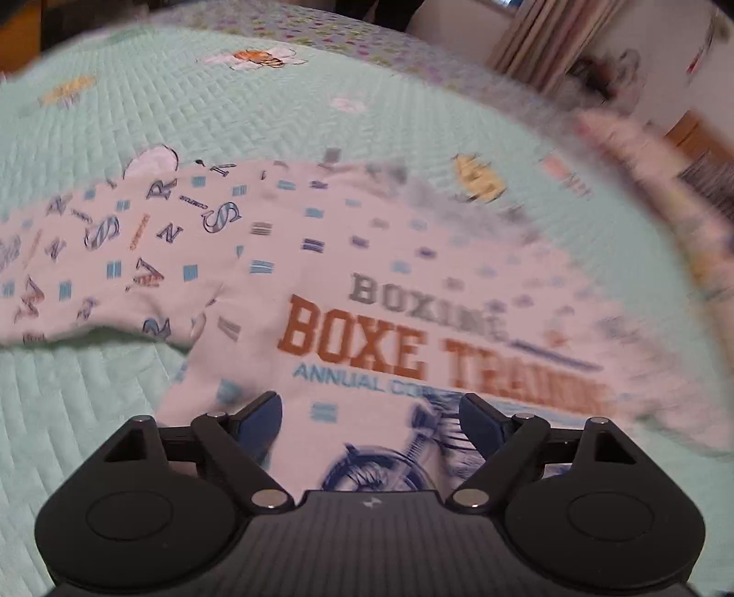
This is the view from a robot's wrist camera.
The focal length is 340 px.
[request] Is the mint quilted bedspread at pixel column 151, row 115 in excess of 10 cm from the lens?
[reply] Yes.
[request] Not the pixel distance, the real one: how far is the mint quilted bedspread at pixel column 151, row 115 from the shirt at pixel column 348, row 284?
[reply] Estimated: 29.8 cm.
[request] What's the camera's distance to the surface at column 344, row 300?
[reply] It's 20.4 cm away.
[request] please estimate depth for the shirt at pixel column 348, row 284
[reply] That's 21.1 cm.
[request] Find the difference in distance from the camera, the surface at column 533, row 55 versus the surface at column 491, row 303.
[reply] Around 127.5 cm deeper.
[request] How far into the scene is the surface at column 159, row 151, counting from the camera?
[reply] Close to 23.3 cm.
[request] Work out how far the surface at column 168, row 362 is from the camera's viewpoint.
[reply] The surface at column 168, row 362 sits about 15.0 cm away.
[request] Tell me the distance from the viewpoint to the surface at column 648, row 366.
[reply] Its depth is about 29.5 cm.
